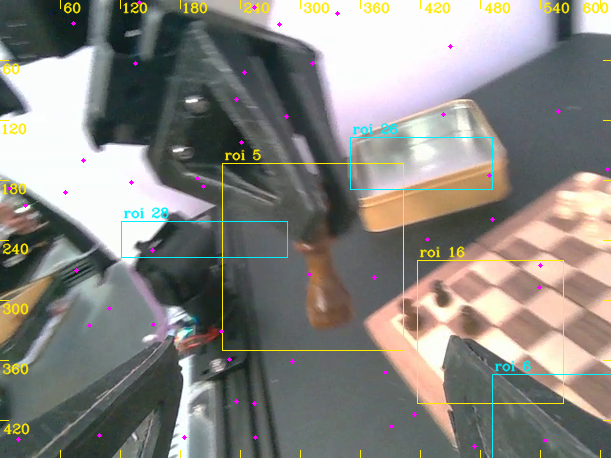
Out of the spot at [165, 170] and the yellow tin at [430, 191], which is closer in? The spot at [165, 170]
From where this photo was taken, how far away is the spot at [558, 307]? About 297 mm
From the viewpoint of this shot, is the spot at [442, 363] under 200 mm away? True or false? False
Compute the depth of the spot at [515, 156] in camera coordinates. About 493 mm
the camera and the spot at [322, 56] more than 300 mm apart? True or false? True
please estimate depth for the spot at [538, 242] About 350 mm
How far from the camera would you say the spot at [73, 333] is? About 635 mm
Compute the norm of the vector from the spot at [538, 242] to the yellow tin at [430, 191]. About 134 mm
